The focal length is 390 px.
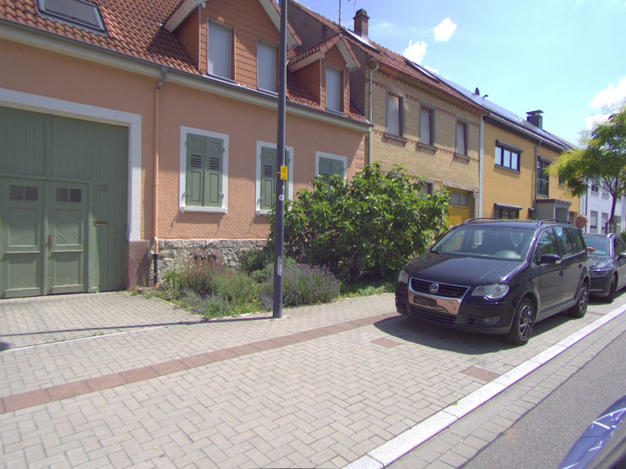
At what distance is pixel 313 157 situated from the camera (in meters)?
11.6

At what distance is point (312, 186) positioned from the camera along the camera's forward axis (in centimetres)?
1133

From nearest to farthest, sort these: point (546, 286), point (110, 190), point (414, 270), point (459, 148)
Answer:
point (414, 270)
point (546, 286)
point (110, 190)
point (459, 148)

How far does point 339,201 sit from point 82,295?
5.96 meters

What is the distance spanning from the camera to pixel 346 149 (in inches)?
491

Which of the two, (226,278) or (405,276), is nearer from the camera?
(405,276)

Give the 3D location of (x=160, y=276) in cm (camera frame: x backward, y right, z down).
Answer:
(-849, -338, 90)

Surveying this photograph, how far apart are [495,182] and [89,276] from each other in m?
18.5

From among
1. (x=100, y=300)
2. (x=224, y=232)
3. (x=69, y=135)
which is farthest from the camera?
(x=224, y=232)

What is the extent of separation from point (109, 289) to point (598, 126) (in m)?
17.3

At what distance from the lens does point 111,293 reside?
7738mm

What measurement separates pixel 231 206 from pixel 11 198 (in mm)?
4518

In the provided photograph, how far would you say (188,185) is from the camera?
29.2ft

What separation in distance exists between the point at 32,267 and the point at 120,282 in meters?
1.63

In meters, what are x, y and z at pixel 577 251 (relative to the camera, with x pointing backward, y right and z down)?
(-6.79, 4.44, 0.27)

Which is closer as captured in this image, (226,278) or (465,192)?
(226,278)

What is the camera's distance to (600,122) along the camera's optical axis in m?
15.4

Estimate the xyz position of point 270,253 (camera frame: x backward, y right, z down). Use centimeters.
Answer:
(-931, -104, 43)

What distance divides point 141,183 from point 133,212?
626 millimetres

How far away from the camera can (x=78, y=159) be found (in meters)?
7.56

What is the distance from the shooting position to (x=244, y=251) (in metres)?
9.99

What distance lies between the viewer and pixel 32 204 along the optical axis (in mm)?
7083

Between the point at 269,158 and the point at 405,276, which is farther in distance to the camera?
the point at 269,158
